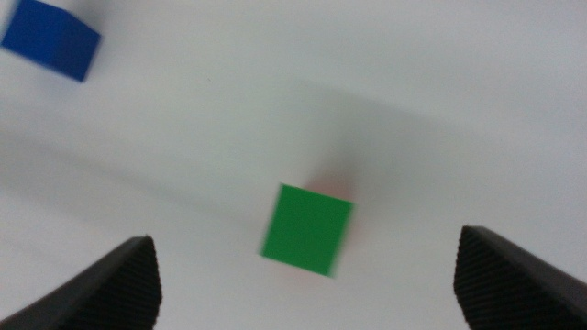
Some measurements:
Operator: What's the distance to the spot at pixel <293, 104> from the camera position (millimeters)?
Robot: 395mm
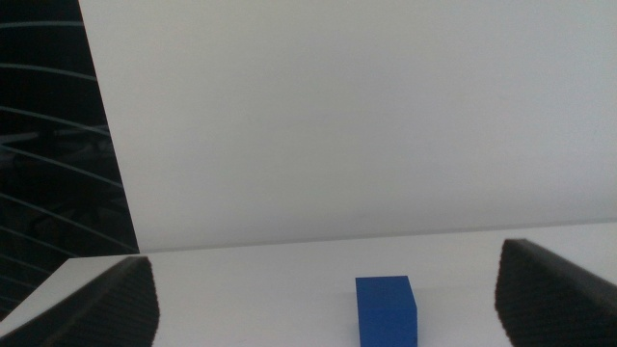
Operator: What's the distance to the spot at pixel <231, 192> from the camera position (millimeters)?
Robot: 613mm
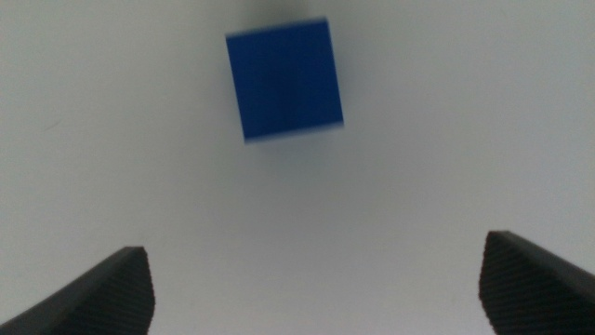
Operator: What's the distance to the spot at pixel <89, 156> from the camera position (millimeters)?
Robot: 250mm
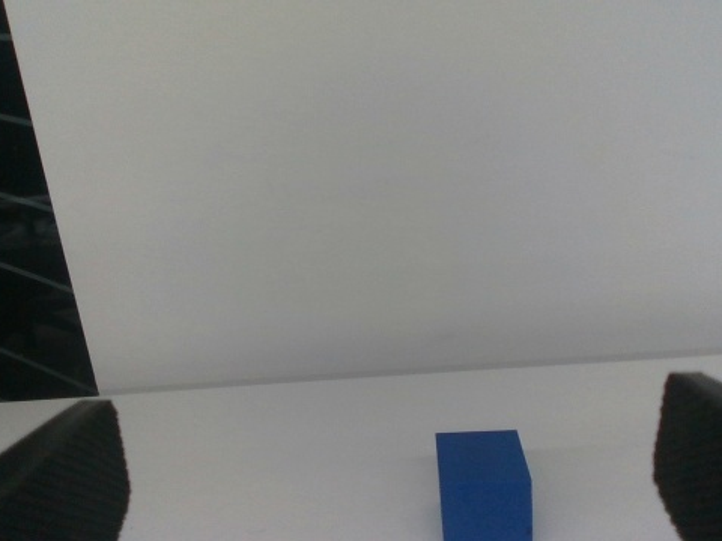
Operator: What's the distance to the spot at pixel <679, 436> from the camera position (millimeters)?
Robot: 111mm
